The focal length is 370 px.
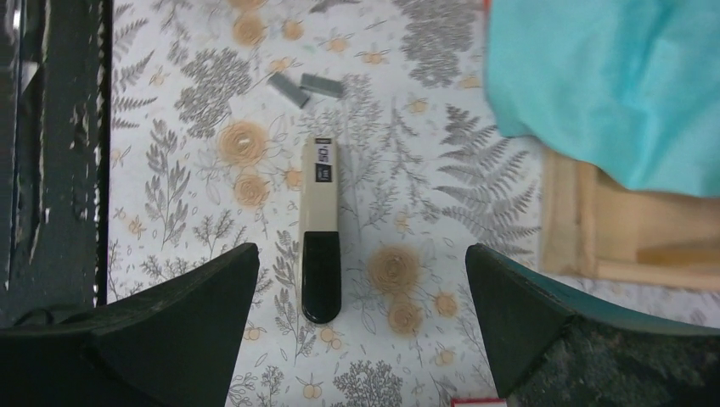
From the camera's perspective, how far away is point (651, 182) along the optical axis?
318 mm

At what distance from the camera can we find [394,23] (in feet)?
1.149

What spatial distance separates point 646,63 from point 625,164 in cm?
9.1

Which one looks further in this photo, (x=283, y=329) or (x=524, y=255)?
(x=524, y=255)

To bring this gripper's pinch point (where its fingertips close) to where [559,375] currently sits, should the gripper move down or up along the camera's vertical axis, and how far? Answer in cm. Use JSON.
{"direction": "down", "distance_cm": 1.8}

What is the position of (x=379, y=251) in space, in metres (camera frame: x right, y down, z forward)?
(0.014, 0.038, 0.323)

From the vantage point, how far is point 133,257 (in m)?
0.298

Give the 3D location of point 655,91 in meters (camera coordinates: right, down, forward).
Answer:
(0.257, -0.102, 0.319)

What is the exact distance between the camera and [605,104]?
29.7cm

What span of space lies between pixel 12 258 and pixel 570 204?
450mm

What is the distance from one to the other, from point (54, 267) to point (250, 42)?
0.809 feet

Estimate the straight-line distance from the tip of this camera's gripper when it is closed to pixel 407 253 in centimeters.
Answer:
18.2

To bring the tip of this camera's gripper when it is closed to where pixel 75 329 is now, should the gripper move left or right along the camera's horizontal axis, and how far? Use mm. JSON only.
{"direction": "left", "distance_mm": 48}

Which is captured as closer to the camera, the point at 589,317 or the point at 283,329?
the point at 589,317

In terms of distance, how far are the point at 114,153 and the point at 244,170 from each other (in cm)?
10.8

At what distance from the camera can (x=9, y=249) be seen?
28.3 centimetres

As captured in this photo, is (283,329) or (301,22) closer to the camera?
(283,329)

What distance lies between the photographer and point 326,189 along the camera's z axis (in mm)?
278

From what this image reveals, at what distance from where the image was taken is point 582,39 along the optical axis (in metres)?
0.309

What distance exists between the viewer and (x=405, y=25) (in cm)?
35.1

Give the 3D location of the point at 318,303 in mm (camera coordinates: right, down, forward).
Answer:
(-30, 64, 247)

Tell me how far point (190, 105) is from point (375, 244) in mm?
202

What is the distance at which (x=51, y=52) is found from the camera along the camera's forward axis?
308mm

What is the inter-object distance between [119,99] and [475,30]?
33.4cm

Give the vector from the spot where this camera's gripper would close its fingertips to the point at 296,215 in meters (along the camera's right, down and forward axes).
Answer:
(-0.057, -0.011, 0.169)
